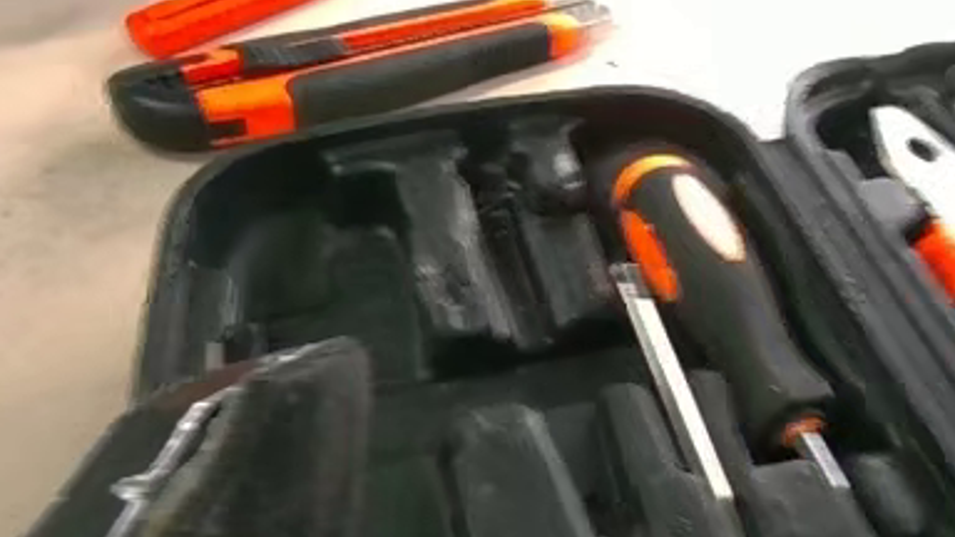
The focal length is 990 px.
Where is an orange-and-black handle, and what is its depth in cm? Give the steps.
Position in the image: (695, 257)
Endpoints: (675, 317), (761, 268)
Size in the image = sqrt((761 - 675)**2 + (317 - 268)**2) = 99 px
Actual size ~ 2.2 cm
Depth = focal length * actual size / size in the image = 990 * 2.2 / 99 = 22.0 cm
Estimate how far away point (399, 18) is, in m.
0.30
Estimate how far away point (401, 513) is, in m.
0.19
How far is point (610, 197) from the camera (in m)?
0.24
